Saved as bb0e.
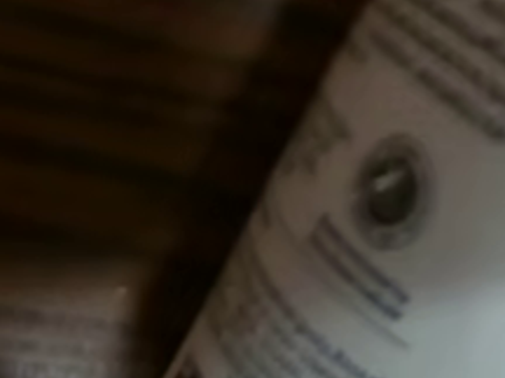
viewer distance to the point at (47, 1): 8cm
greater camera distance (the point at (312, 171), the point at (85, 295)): the point at (85, 295)
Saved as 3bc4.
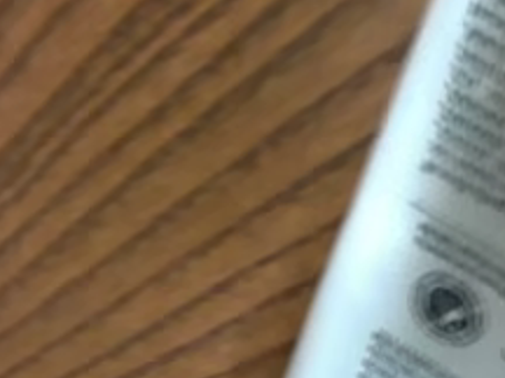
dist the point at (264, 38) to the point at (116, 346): 7cm
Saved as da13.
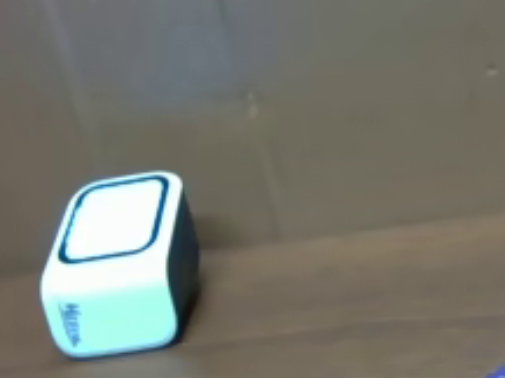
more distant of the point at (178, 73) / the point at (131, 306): the point at (178, 73)
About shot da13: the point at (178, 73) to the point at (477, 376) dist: 36cm
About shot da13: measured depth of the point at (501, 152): 59cm
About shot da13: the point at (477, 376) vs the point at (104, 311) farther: the point at (104, 311)
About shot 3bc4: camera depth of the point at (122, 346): 15cm
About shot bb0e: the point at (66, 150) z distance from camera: 9cm
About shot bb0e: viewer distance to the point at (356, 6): 9cm
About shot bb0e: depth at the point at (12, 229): 9cm
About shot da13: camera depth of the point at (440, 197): 62cm
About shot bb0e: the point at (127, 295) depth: 9cm
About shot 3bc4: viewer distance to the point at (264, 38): 12cm
